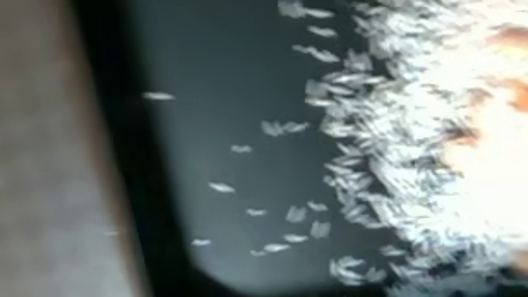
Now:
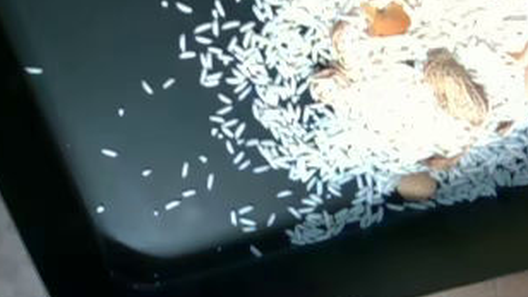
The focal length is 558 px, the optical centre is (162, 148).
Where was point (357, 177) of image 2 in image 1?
[472, 247]
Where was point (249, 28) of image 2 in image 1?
[389, 86]
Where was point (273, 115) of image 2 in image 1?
[398, 174]
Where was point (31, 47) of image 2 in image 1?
[156, 72]
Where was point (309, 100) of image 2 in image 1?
[438, 164]
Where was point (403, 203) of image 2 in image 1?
[516, 279]
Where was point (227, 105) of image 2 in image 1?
[351, 157]
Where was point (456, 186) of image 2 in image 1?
out of view
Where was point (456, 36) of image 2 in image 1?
out of view
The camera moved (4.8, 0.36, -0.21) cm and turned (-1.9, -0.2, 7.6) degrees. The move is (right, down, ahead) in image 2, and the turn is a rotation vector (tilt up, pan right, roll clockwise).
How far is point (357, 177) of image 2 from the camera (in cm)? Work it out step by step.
Match in image 1: (472, 247)
Lens distortion: small
With the camera's turn undone = (472, 247) rotated by (1.9, 0.2, -7.6) degrees = (482, 186)
Shift in x = 482 - 357 = 125 px
Pixels from centre = 482 - 162 = 320 px
Depth = (focal length × move right - pixels from centre × move ahead) / shift = (558 × 4.8 - 320 × (-0.21)) / 125 = (2678.4 - (-67.2)) / 125 = 2745.6 / 125 = 22.0 cm
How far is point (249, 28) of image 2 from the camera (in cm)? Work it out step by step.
Match in image 1: (389, 86)
Lens distortion: small
With the camera's turn undone = (389, 86) rotated by (1.9, 0.2, -7.6) degrees = (381, 37)
Shift in x = 381 - 249 = 132 px
Pixels from centre = 381 - 162 = 219 px
Depth = (focal length × move right - pixels from centre × move ahead) / shift = (558 × 4.8 - 219 × (-0.21)) / 132 = (2678.4 - (-45.99)) / 132 = 2724.39 / 132 = 20.6 cm
